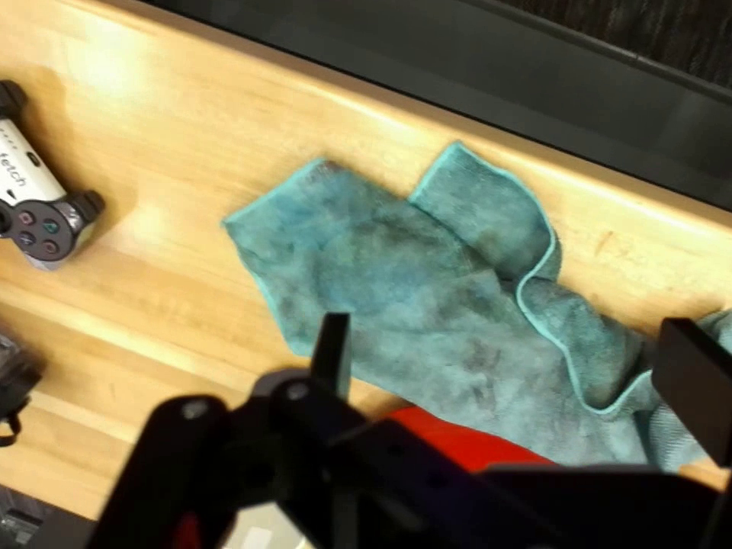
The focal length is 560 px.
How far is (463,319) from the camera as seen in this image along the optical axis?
37.6 centimetres

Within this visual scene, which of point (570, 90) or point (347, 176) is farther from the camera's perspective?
point (570, 90)

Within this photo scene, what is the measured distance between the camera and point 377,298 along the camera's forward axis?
1.304 ft

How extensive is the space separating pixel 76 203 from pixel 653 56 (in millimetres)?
1126

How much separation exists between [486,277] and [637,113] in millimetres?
1019

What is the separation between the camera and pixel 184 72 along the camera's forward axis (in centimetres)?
37.3

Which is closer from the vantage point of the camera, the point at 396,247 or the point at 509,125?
the point at 396,247

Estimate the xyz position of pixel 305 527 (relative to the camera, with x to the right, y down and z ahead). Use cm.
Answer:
(-1.1, 4.8, 10.8)

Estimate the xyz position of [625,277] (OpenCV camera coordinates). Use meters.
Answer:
(0.172, 0.002, 0.359)

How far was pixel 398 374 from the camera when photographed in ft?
1.364

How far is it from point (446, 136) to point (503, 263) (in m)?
0.093

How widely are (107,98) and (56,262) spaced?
138 millimetres

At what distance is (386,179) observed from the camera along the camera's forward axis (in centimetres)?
37.2

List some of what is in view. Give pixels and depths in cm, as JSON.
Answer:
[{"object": "wooden table", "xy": [165, 152], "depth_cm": 40.7}, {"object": "blue-green towel", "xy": [403, 281], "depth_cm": 38.5}]

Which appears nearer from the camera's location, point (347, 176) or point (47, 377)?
point (347, 176)

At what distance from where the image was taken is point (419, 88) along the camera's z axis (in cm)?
127.7

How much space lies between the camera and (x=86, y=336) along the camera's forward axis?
52.7 centimetres

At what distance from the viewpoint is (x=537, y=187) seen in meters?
0.347
